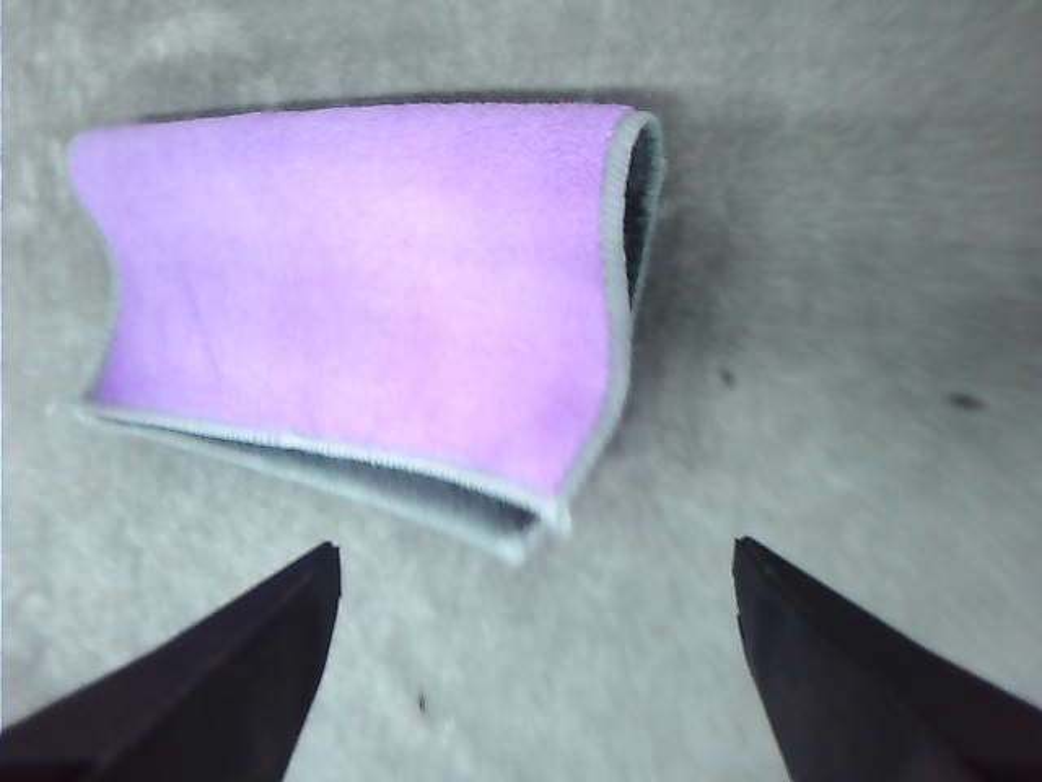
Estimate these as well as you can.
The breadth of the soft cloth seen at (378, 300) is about 12.2 centimetres.
